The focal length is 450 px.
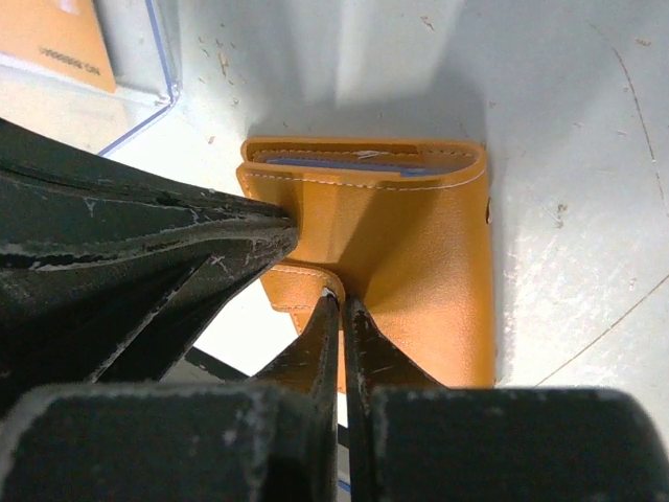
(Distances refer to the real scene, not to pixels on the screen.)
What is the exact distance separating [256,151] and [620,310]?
4.39 inches

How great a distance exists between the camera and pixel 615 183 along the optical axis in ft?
0.319

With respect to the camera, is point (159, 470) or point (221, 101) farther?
point (221, 101)

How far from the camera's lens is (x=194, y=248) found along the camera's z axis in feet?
0.336

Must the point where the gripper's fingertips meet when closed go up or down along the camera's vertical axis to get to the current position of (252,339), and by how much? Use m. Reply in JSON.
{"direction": "down", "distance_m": 0.027}

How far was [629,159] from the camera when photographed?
0.303 feet

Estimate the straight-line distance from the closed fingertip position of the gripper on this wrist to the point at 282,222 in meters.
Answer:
0.038

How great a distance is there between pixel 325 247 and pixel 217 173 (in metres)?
0.048

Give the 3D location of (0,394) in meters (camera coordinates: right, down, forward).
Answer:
(-0.060, 0.026, 0.081)

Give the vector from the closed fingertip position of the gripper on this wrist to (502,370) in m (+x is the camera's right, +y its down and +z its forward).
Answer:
(0.057, 0.025, 0.010)

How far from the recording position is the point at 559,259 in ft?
0.384

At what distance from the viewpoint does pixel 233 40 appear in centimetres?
11.4

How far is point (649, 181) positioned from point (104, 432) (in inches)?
4.24

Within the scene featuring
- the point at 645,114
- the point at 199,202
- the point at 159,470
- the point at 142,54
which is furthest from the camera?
the point at 142,54

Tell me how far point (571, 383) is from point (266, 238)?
0.112 m

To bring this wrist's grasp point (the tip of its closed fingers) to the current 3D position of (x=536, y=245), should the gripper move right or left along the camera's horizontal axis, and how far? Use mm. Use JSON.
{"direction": "right", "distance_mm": 50}

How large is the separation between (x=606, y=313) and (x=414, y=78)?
0.083 meters

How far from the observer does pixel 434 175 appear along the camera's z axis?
104 millimetres

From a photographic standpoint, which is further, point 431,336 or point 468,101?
point 431,336

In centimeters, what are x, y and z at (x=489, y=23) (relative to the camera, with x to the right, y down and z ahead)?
(3.0, -4.4, 8.7)

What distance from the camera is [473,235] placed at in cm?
11.0

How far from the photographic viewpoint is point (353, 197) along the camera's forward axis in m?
0.116

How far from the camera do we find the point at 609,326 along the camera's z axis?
0.125 meters

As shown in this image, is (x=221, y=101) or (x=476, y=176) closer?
(x=476, y=176)

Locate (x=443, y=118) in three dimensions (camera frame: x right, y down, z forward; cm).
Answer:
(2.6, -3.1, 10.4)

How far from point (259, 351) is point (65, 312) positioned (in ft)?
0.501

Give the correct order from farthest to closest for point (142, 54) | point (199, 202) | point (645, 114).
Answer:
point (142, 54), point (199, 202), point (645, 114)
